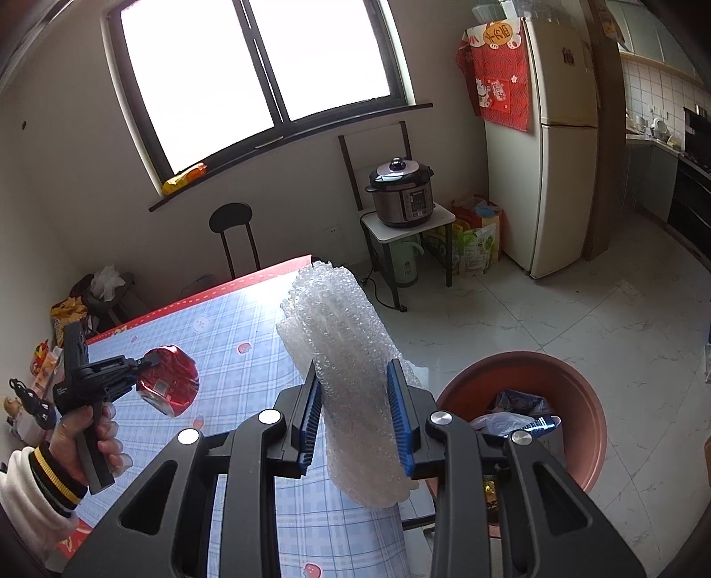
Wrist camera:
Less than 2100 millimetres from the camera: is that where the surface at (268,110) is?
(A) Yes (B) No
A
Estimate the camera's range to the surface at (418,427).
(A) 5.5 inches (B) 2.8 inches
B
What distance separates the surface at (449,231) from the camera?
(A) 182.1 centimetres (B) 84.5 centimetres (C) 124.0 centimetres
C
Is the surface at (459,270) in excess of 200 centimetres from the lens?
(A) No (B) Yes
A
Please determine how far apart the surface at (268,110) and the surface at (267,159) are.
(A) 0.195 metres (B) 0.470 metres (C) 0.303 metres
C
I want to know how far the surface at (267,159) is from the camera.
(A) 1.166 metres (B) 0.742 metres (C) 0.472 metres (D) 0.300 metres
A
